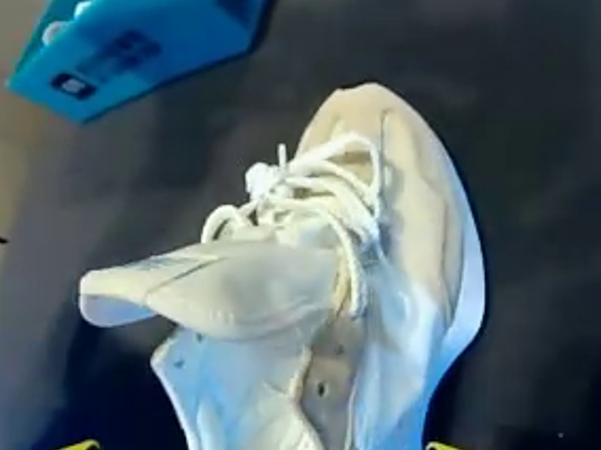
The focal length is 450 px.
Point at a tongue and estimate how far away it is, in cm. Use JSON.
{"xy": [223, 288], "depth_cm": 12.2}
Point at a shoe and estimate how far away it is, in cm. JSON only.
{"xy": [326, 298], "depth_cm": 15.0}
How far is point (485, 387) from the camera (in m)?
0.20
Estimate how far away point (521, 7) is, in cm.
22.0
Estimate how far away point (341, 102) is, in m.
0.22
